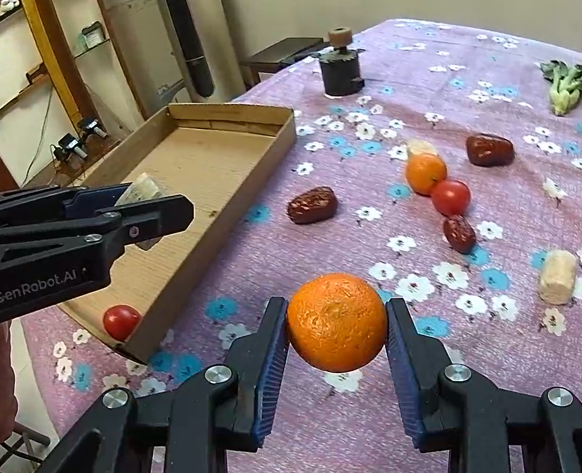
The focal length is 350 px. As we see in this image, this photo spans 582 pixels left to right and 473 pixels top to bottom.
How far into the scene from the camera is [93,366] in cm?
24.2

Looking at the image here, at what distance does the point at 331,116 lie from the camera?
1.380ft

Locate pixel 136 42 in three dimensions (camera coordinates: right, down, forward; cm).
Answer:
(-101.4, -118.2, 180.8)

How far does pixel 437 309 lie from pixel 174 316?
0.196 meters

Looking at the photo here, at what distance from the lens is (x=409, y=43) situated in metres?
0.571

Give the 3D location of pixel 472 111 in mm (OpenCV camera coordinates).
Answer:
(219, -153, 369)

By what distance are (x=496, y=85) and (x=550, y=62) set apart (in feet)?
0.573

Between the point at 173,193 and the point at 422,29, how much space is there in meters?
0.611

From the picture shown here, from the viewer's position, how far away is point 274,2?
1633mm

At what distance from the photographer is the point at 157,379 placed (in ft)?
0.753

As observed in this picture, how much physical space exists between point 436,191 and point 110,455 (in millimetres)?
275

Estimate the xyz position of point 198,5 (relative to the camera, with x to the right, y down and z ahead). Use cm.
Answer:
(-55.2, -125.4, 159.1)

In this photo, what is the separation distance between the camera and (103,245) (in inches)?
4.54

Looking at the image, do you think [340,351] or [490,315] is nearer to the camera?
[340,351]

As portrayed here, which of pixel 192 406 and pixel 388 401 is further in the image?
pixel 388 401

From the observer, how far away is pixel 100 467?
0.168 ft

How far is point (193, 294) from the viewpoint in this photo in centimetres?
28.0

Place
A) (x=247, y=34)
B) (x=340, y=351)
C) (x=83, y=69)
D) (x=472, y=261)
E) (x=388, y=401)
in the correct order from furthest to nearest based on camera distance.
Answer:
(x=247, y=34) > (x=83, y=69) > (x=472, y=261) > (x=388, y=401) > (x=340, y=351)

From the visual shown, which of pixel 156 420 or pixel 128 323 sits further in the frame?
pixel 128 323

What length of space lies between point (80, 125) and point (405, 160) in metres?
1.991

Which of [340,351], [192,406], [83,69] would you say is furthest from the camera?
[83,69]

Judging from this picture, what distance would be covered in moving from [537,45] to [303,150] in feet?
1.785

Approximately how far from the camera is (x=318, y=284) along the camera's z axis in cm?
11.6
